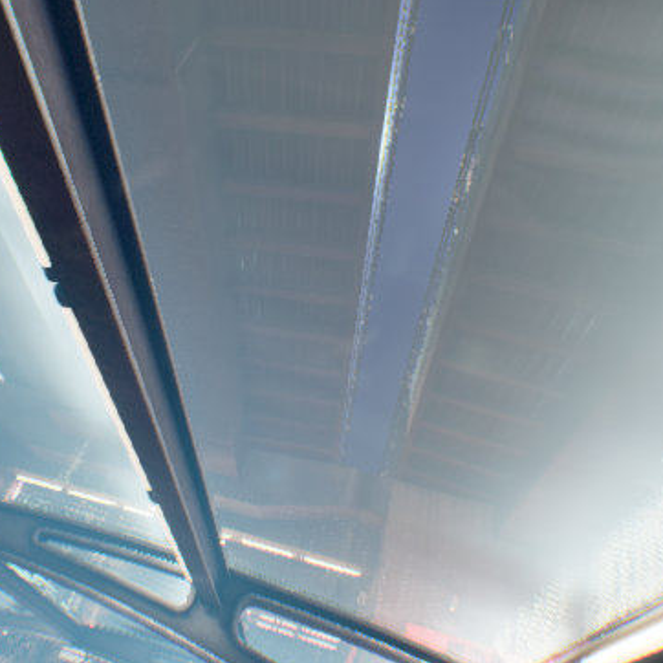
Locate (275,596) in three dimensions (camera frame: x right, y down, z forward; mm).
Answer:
(-598, 2597, 6119)

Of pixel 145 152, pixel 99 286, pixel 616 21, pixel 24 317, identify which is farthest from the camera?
pixel 24 317

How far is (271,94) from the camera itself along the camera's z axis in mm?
11121

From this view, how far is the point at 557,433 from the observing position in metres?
16.4

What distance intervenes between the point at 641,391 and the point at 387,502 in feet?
36.5

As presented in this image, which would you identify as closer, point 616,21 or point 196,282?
point 616,21

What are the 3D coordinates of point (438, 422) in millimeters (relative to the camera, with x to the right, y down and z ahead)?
(3269, 2755, 19526)

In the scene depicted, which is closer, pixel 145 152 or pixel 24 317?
pixel 145 152

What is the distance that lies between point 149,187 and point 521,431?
1316cm

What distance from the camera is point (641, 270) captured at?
12.8m

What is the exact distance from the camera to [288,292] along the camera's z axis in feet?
50.5

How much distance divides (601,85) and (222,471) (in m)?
18.0

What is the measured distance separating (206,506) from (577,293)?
11294 millimetres

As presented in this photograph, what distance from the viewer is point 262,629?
146 feet

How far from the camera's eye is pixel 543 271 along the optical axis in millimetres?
13685

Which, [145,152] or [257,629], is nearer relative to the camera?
[145,152]

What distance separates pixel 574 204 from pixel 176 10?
330 inches

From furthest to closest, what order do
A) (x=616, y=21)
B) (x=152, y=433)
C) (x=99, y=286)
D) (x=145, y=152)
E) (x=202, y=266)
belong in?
(x=202, y=266)
(x=145, y=152)
(x=616, y=21)
(x=152, y=433)
(x=99, y=286)

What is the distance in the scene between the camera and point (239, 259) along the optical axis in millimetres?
15146

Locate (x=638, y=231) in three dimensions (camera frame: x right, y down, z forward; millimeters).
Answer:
(5970, -2050, 12197)

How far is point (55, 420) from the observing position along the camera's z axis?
22442 mm

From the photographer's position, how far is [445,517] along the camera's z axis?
2188cm

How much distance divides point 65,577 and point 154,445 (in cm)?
382
